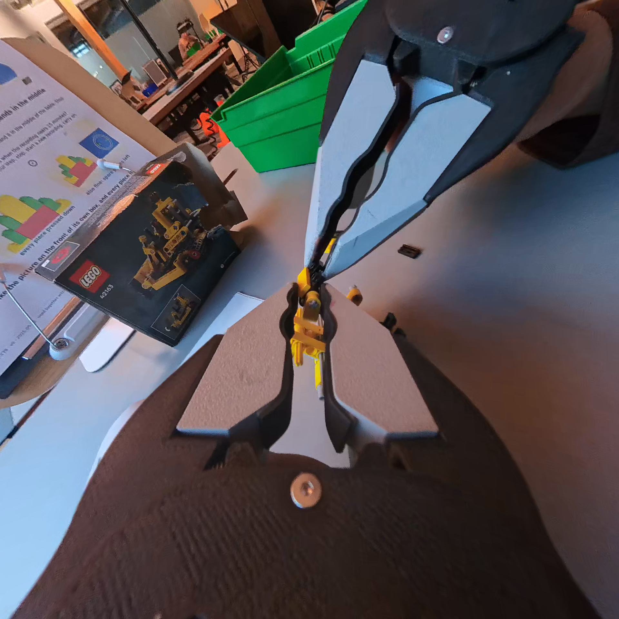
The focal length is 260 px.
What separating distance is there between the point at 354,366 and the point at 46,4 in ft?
25.27

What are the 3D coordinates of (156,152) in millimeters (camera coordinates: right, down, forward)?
(-190, -195, 322)

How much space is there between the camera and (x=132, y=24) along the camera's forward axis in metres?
4.48

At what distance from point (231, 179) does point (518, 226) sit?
0.48m

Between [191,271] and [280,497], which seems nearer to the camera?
[280,497]

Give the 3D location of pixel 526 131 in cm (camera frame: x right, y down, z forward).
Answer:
(12.1, -10.0, 14.5)

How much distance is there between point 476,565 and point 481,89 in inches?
5.98

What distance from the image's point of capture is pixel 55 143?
272mm

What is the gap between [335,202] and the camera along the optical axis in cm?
13.3

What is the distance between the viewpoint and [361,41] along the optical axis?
0.12 m

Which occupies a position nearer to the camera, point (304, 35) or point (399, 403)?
point (399, 403)

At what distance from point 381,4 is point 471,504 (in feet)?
0.61

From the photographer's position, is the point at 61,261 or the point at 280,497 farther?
the point at 61,261

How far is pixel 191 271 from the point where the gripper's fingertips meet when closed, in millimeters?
184

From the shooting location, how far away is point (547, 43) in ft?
0.32

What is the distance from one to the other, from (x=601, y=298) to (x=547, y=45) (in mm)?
120

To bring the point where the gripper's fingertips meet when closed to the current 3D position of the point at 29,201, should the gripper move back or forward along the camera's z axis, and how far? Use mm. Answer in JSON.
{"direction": "forward", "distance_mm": 103}

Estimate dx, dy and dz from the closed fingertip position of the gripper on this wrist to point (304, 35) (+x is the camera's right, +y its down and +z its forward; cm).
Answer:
(-0.7, -41.9, 25.9)

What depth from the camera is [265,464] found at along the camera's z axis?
0.17 meters

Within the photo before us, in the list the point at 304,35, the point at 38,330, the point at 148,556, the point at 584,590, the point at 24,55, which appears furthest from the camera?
the point at 304,35

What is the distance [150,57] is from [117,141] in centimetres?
660.6

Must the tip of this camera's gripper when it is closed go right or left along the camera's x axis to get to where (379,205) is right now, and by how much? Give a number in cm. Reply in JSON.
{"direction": "right", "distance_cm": 3.4}

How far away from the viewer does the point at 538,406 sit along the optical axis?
0.407 ft

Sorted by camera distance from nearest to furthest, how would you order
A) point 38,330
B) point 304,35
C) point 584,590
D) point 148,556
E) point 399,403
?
point 148,556, point 399,403, point 584,590, point 38,330, point 304,35

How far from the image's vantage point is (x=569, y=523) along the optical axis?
0.332 ft

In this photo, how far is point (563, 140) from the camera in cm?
18.8

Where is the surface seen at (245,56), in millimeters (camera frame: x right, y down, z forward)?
(-1107, -4402, 4514)
